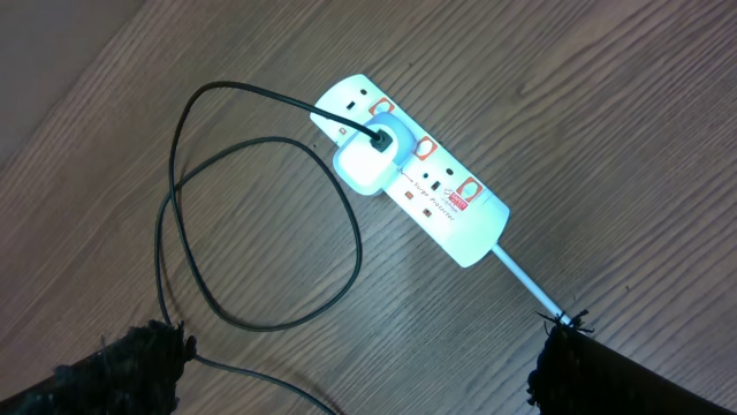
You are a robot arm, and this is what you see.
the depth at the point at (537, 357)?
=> 33.2 cm
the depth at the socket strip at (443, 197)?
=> 32.8 cm
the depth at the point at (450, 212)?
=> 32.6 cm
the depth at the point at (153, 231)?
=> 41.5 cm
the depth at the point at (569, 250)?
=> 33.0 cm
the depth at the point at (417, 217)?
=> 33.3 cm
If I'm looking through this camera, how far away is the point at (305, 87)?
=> 38.6 cm
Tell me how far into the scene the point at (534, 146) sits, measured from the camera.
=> 33.9 cm
